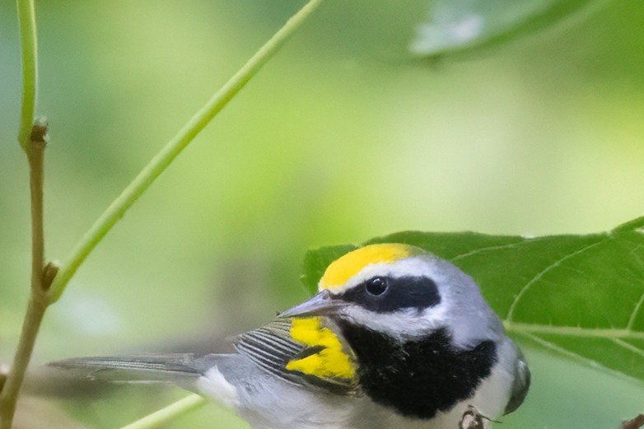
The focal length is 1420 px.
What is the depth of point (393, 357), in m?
0.319
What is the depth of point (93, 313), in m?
0.442
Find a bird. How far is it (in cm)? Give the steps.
Position in the image: (358, 369)
Opposite edges: (58, 365), (520, 353)
Apparent span = √((520 - 58)² + (365 - 353)²) = 462 px
True span ≈ 10.5 cm
Depth = focal length × true span / apparent span = 1420 × 10.5 / 462 = 32.3 cm
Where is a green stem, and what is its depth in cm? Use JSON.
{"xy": [179, 146], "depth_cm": 30.2}
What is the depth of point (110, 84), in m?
0.460
